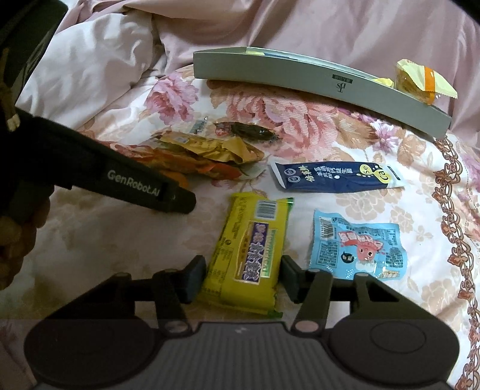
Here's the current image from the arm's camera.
* **the floral bedspread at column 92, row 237 or the yellow packet at column 244, row 267 in front:** The yellow packet
* **the yellow packet at column 244, row 267 width:** 1.7 in
* **depth reading for the long blue packet at column 345, row 248:** 6.4 in
